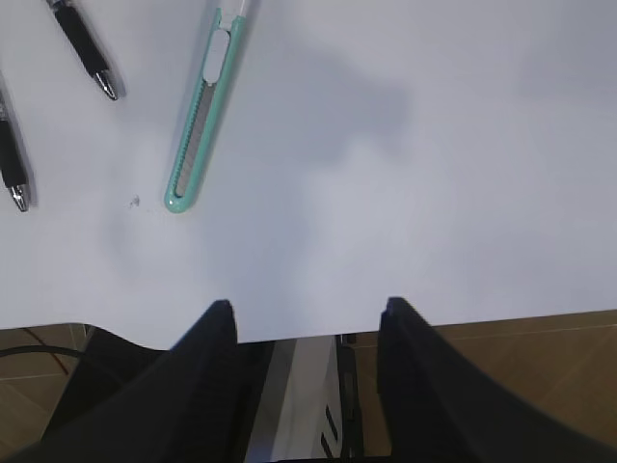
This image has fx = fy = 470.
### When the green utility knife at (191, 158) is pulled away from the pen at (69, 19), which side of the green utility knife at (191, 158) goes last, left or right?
Left.

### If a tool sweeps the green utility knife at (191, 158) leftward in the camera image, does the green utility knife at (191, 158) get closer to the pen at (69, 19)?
Yes.

